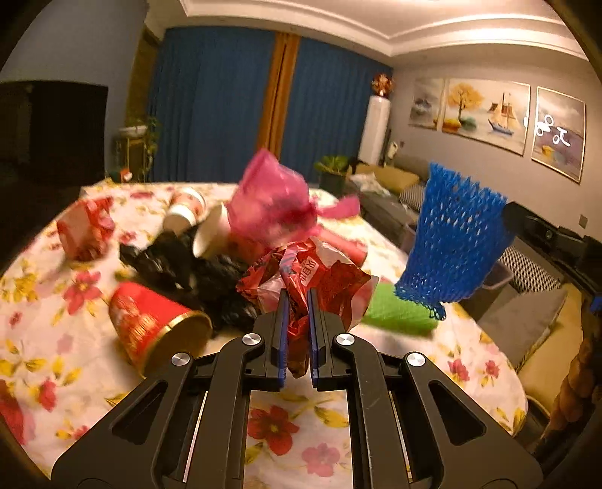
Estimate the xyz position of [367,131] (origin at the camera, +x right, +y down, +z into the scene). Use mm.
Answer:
(1060, -1668, 3140)

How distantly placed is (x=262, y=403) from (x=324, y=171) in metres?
1.496

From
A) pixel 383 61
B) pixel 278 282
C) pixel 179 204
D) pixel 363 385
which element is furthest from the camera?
pixel 383 61

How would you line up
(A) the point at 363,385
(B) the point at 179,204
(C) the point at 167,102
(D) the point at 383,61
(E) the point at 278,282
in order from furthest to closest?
1. (D) the point at 383,61
2. (C) the point at 167,102
3. (B) the point at 179,204
4. (E) the point at 278,282
5. (A) the point at 363,385

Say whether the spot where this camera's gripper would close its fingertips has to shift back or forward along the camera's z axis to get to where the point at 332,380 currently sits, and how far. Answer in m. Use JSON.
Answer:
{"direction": "back", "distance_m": 0.066}

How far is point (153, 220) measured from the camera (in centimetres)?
38.7

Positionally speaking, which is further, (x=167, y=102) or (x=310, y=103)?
(x=310, y=103)

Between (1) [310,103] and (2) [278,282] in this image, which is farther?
(1) [310,103]

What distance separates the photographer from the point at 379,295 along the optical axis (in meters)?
0.282

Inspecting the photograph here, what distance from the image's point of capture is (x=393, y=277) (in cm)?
35.2

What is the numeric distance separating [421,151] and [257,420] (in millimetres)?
3282

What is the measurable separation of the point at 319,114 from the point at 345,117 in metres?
0.430

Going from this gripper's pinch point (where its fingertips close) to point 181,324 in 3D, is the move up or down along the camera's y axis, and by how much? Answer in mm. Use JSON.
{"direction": "down", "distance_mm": 45}

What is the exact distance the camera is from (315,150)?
3.280 metres

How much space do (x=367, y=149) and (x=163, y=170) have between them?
119.98 inches

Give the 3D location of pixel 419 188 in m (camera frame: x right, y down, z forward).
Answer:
(1.357, -0.573, 2.262)

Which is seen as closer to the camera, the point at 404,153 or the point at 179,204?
the point at 179,204

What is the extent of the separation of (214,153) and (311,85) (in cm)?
171.6

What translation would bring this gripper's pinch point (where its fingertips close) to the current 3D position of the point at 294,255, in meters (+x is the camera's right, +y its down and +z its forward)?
(-0.002, -0.025, 0.009)

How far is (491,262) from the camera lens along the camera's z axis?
11.8 cm

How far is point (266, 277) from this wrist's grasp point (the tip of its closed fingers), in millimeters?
23

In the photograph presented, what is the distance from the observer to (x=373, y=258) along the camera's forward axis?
397 mm

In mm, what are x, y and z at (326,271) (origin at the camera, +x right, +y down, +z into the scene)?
(16, 18, 134)

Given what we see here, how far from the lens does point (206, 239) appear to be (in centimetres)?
25.5

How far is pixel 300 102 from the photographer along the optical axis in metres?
2.884

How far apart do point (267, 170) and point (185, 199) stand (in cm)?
20.1

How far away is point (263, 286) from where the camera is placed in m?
0.128
